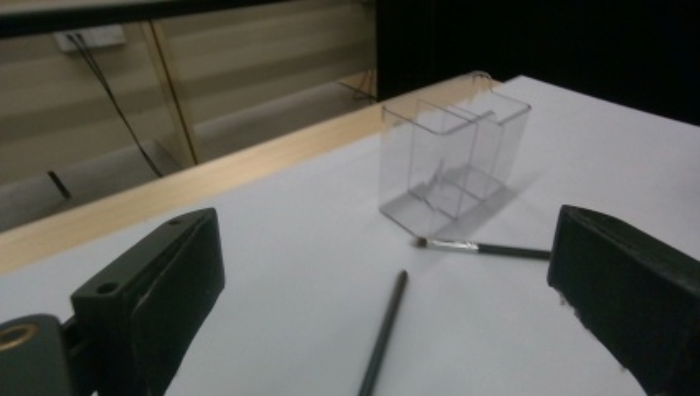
[INFO] the spot at pixel column 517, row 91 depth estimate: 546 millimetres
[INFO] sensor-to-container at column 453, row 165 distance: 264 millimetres
[INFO] depth difference (the spot at pixel column 213, row 68 farther than the spot at pixel column 506, row 113): 1021 millimetres
[INFO] Euclidean the container at column 453, row 165–the spot at pixel column 213, row 68: 1318 millimetres
